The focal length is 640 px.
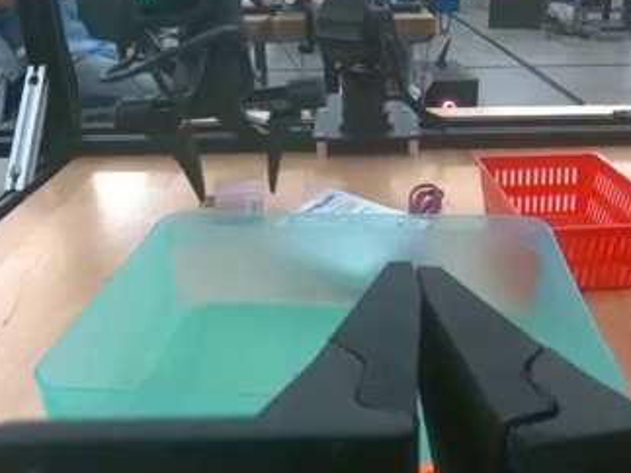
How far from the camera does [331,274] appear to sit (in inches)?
17.61

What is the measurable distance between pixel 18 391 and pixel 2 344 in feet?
0.19

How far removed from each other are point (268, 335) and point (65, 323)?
0.469 feet

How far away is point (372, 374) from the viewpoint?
6.8cm

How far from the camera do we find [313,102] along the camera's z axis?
0.55 metres

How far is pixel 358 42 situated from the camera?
0.69 meters

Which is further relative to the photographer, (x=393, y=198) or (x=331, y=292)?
(x=393, y=198)

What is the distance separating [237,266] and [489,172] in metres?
0.25

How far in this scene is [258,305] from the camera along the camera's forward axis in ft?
1.51

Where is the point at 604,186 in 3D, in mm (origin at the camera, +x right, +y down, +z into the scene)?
(256, -44, 542)

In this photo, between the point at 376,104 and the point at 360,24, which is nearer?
the point at 360,24

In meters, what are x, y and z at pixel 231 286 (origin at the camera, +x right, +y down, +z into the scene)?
(-0.058, 0.035, 0.457)

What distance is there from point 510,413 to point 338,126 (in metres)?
0.72

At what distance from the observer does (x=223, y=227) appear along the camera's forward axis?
44.2 centimetres

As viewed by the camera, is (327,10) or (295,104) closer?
(295,104)

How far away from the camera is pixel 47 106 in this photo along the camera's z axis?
748mm

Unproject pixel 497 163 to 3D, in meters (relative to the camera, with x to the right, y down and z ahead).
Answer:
(0.165, -0.066, 0.562)

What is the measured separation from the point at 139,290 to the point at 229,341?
0.232 ft

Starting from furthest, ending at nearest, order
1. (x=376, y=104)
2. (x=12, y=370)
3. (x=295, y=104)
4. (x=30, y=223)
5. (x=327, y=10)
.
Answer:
1. (x=376, y=104)
2. (x=327, y=10)
3. (x=30, y=223)
4. (x=295, y=104)
5. (x=12, y=370)

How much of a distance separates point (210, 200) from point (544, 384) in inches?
23.08

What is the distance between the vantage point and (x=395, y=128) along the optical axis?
75.8 centimetres

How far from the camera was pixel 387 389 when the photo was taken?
0.214 ft

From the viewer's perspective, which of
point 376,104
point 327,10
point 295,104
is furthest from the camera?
point 376,104
